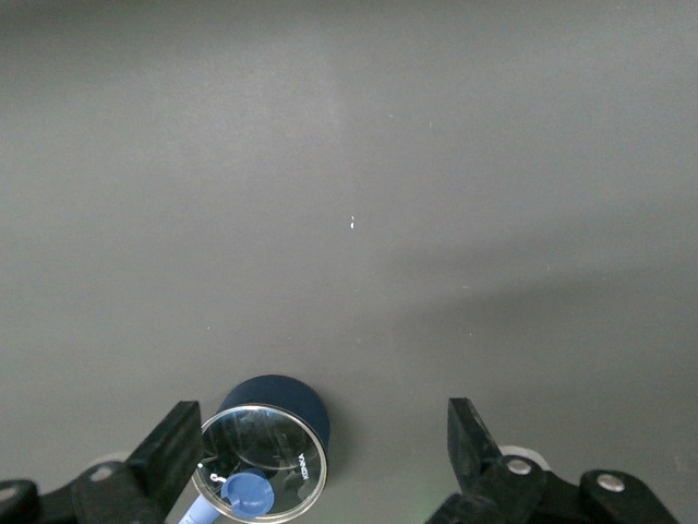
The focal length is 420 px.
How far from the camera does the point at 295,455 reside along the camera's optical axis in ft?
1.694

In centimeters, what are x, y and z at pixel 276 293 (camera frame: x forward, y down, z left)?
(56.0, 3.5, 10.1)

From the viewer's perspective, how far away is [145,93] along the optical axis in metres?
0.507

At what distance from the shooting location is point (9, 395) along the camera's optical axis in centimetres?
61.7

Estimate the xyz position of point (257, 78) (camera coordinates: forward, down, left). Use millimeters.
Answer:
(497, -223, 112)

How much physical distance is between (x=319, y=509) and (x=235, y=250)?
413mm

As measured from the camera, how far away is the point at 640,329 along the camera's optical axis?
0.547 metres

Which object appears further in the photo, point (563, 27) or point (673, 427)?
point (673, 427)

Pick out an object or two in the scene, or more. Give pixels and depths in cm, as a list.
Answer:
- dark blue pot (274, 395): 53.3 cm

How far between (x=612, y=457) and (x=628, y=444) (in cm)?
2.9

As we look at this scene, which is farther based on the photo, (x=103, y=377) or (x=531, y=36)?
(x=103, y=377)

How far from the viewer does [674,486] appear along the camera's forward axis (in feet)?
1.966

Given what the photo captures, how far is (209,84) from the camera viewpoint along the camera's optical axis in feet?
1.645

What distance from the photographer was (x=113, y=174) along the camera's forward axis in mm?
532

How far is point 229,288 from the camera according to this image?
1.842 ft

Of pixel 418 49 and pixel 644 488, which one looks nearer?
pixel 644 488

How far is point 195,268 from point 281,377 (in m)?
0.189

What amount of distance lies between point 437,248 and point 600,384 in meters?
0.295
